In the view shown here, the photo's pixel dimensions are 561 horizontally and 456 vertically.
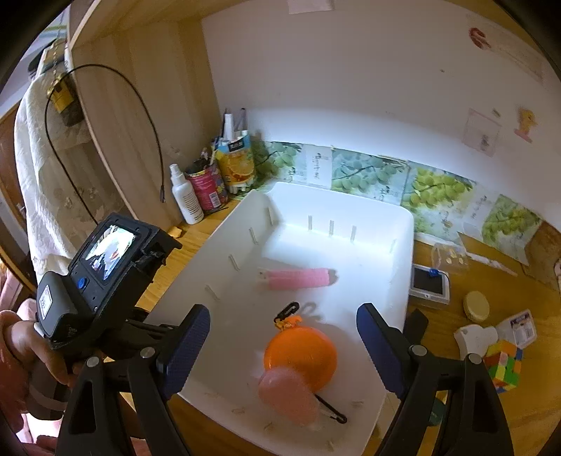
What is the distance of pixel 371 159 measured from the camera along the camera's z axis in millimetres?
366

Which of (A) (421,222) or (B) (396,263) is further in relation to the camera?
(A) (421,222)

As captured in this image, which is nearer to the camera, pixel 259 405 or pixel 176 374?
pixel 176 374

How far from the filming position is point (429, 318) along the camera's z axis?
239mm

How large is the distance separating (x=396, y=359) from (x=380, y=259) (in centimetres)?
27.2

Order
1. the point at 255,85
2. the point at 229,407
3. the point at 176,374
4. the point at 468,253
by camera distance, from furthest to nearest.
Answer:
the point at 255,85 > the point at 468,253 > the point at 229,407 > the point at 176,374

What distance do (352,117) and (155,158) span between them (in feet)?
1.209

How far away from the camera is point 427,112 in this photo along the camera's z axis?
250mm

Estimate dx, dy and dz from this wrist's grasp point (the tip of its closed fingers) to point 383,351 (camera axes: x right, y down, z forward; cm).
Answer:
(4.1, 0.7, -5.3)

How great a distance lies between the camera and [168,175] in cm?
35.9

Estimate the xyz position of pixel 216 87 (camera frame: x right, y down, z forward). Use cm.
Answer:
(-15.5, -36.9, 38.2)

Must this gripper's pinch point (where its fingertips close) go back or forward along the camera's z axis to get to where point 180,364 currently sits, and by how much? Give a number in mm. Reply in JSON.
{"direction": "back", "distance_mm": 59}

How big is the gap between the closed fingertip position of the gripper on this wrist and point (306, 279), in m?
0.164

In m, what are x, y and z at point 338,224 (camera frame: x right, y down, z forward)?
(0.088, -0.035, 0.337)

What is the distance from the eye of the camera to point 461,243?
314 mm

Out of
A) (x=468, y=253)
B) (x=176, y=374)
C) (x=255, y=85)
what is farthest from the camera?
(x=255, y=85)

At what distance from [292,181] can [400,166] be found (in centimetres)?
25.1

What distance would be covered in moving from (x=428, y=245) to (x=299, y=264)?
0.235m

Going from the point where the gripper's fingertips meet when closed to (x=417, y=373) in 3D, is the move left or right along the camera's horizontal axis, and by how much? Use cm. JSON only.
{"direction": "right", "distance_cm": 4.6}

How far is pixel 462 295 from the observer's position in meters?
0.250

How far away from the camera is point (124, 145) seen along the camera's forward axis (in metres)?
0.259

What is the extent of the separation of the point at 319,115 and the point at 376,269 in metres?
0.298

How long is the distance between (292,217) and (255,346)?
219mm

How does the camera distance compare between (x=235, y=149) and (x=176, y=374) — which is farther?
(x=235, y=149)

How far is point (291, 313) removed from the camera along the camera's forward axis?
0.886 ft

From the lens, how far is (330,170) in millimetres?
432

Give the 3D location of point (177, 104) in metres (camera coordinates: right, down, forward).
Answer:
(-0.209, -0.280, 0.320)
